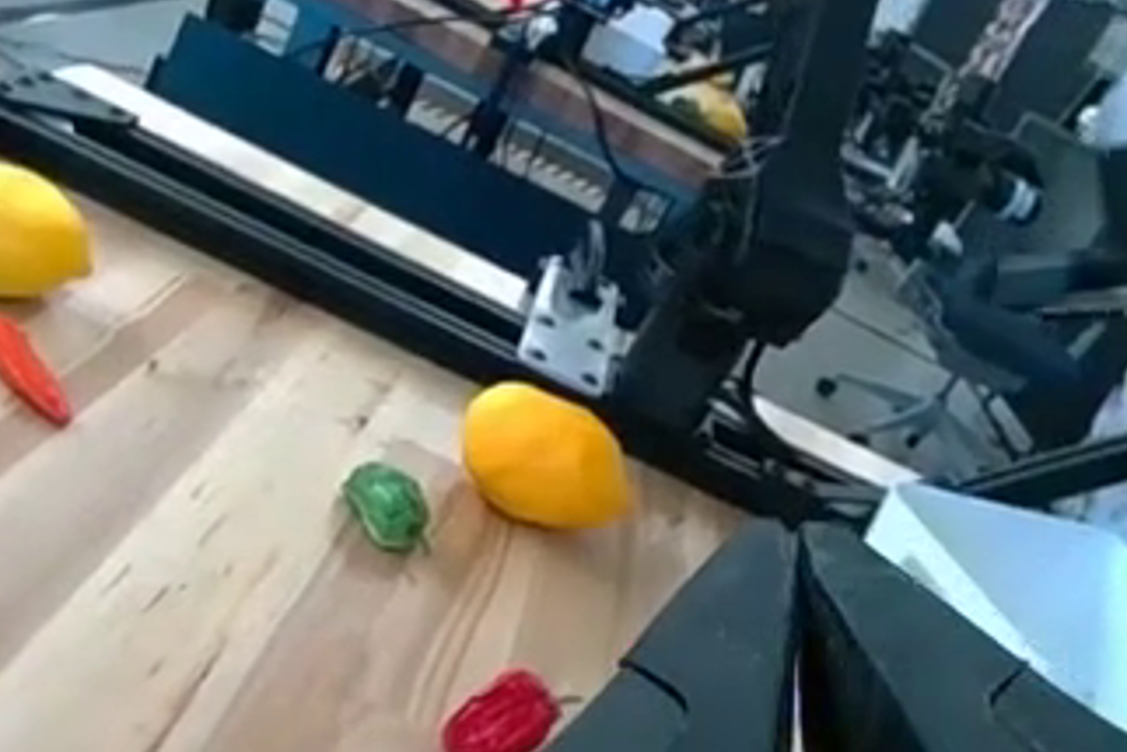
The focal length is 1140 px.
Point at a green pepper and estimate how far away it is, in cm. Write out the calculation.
Location: (383, 494)
Opposite edges: (364, 463), (414, 547)
Span in pixels = √((414 − 364)² + (547 − 463)²) = 98 px
Actual span ≈ 3.9 cm
Distance from the camera = focal length × actual span ÷ span in pixels = 1140 × 3.9 ÷ 98 = 45.4 cm
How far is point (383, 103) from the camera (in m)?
1.545
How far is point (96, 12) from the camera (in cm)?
362.3
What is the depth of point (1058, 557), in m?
0.608
